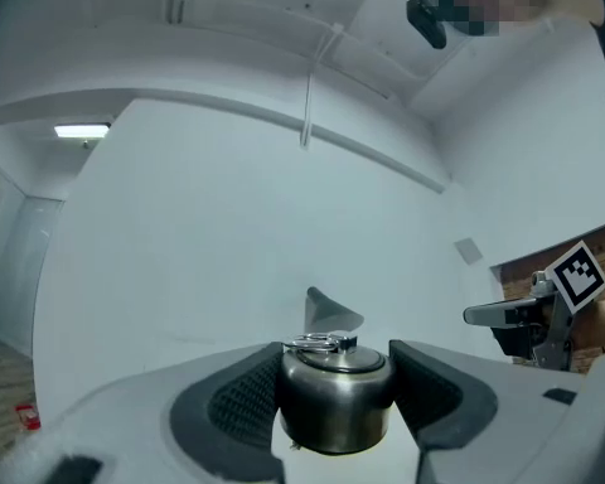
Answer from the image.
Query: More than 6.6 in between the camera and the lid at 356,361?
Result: no
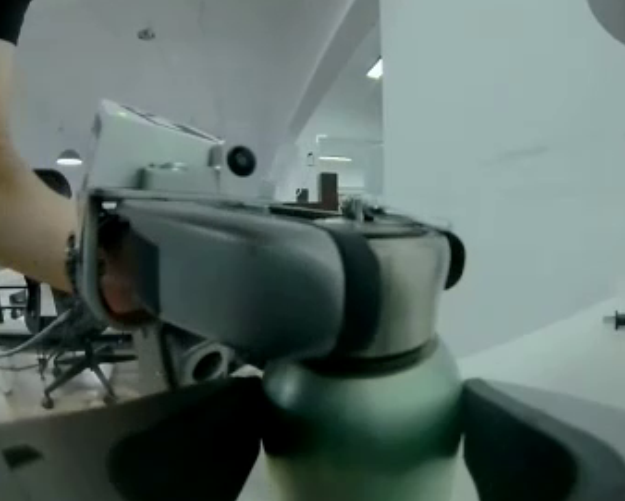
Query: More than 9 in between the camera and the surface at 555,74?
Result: yes
